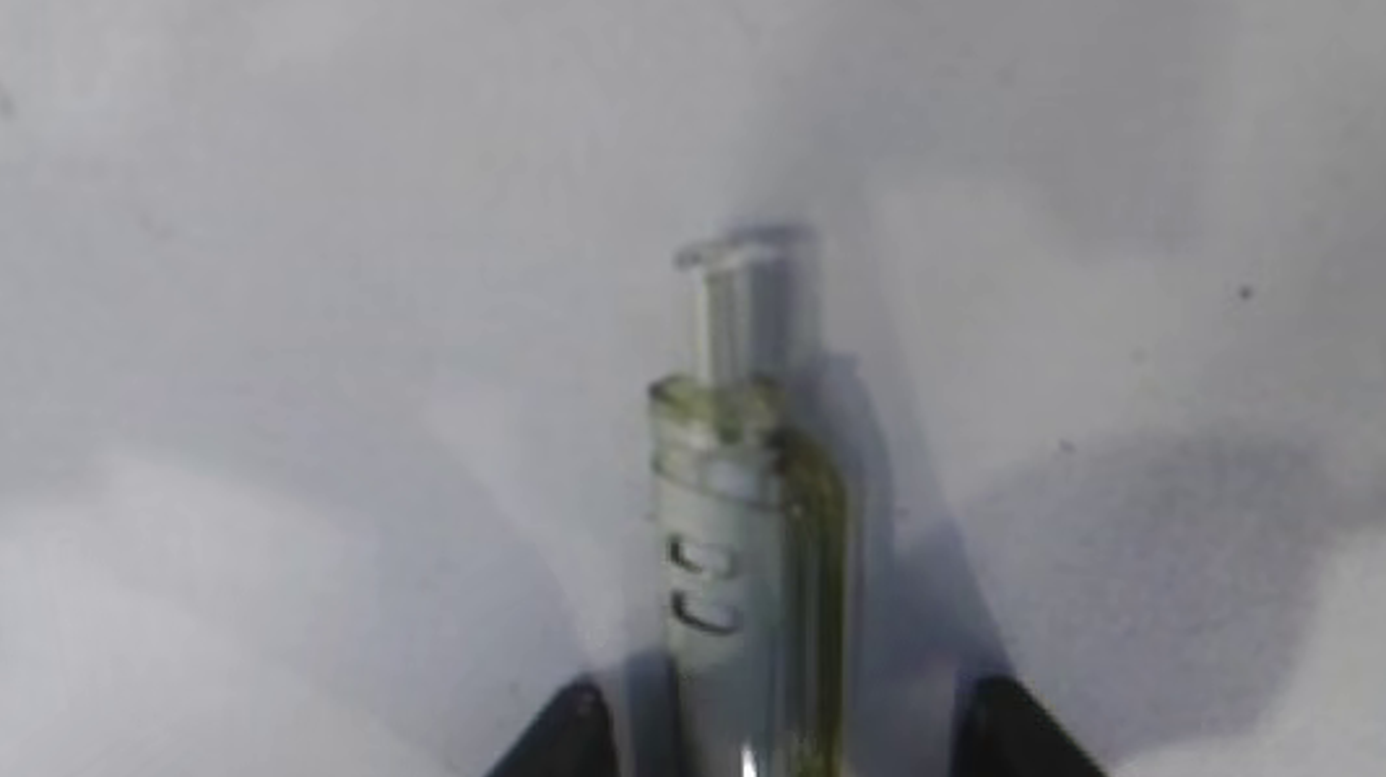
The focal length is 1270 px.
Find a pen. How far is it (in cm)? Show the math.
Location: (752, 500)
Endpoints: (673, 684), (844, 675)
Size in the image = √((844 − 673)² + (684 − 675)²) = 171 px
Real size ≈ 1.5 cm
Depth = focal length × real size / size in the image = 1270 × 1.5 / 171 = 11.1 cm
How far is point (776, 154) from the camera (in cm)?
10.1
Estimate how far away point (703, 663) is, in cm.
10.8
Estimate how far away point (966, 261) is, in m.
0.104
